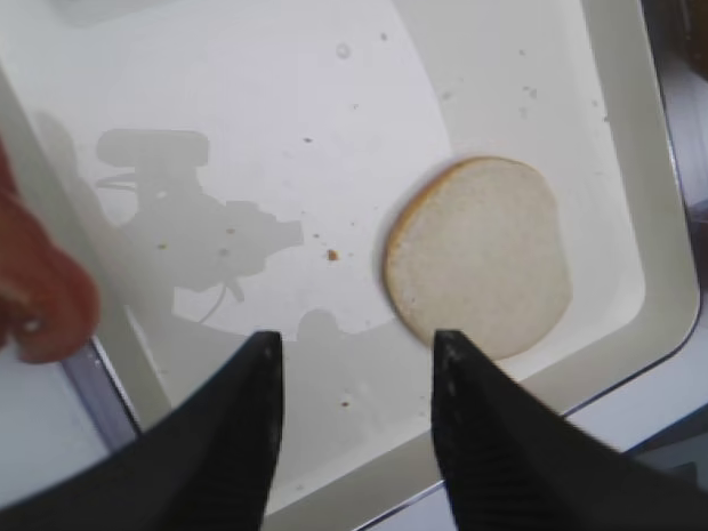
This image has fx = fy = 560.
**Quick one: depth of point column 246, row 173?**
From where the picture was taken, point column 246, row 173 is about 21.6 cm away.

**So which is further, point column 288, row 306 or point column 456, row 337?**
Between point column 288, row 306 and point column 456, row 337, the greater distance from the camera belongs to point column 288, row 306.

**Which is at less depth: point column 178, row 356 or point column 227, row 412?**
Comparing point column 178, row 356 and point column 227, row 412, the smaller distance from the camera belongs to point column 227, row 412.

